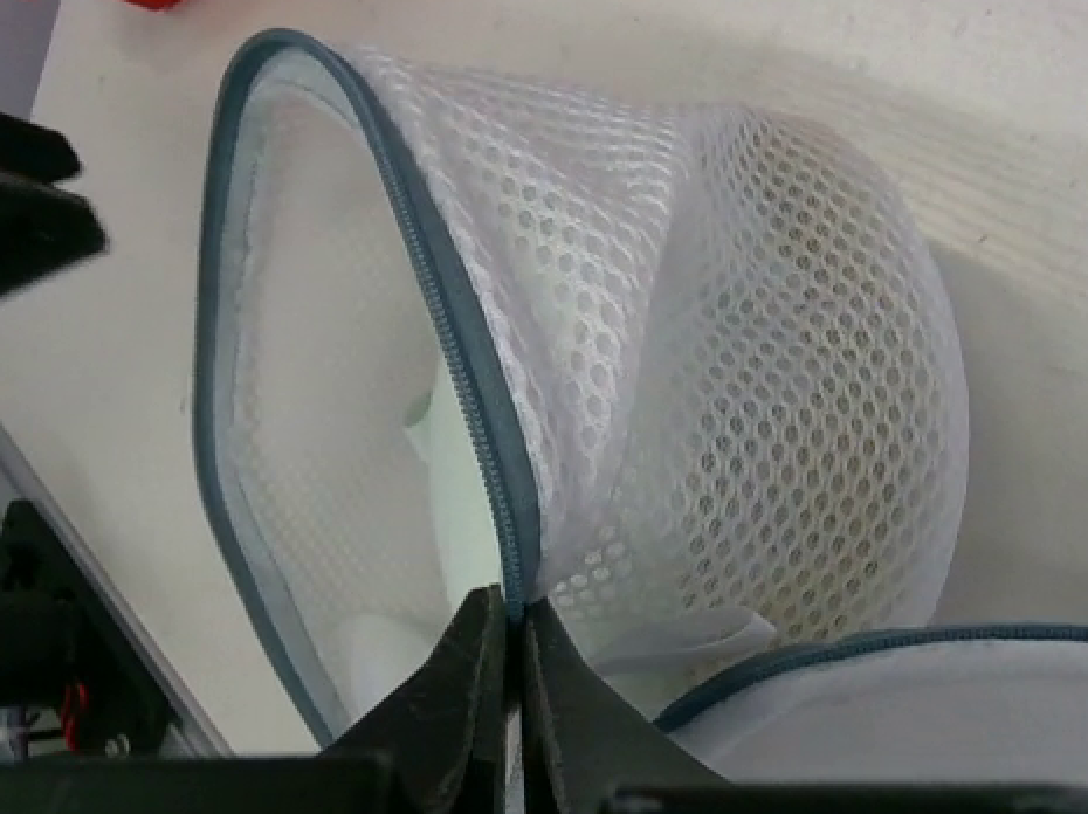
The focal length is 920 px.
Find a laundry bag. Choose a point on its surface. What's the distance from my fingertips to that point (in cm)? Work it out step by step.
Where the fingertips would meet: at (510, 577), depth ≈ 14.9 cm
Laundry bag: at (602, 356), depth ≈ 13.5 cm
Forward = object depth − fingertip depth = 13.5 − 14.9 = -1.4 cm
Right of the fingertips ≈ 1.4 cm
Down from the fingertips ≈ -3.4 cm
Straight-line distance = √(forward² + right² + down²) = √((-1.4)² + 1.4² + (-3.4)²) = 3.9 cm
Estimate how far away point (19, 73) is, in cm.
60.3
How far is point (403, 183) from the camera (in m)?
0.14
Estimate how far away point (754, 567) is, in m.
0.17
